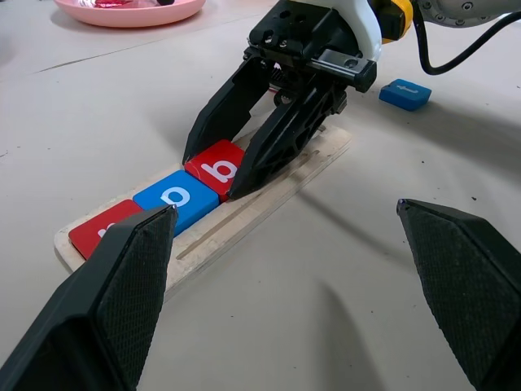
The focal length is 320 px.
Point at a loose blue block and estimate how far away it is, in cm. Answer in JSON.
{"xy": [404, 92], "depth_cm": 25.5}
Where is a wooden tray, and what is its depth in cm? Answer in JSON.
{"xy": [269, 196], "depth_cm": 17.3}
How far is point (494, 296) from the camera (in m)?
0.06
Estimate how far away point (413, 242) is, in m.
0.10
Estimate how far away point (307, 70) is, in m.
0.17
